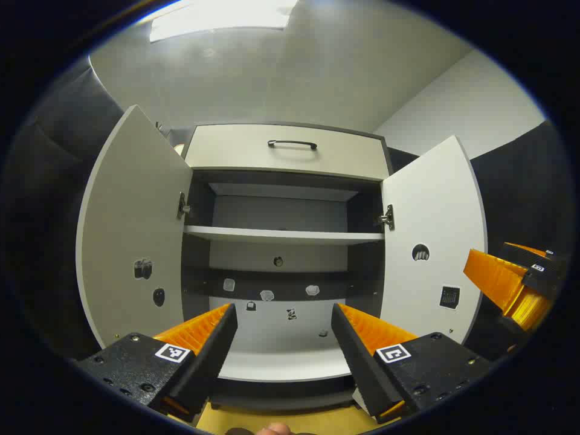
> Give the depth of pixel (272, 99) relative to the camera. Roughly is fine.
Approximately 63 in
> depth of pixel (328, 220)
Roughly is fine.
Approximately 26 in
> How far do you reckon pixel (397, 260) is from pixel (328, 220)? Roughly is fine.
Approximately 14 in
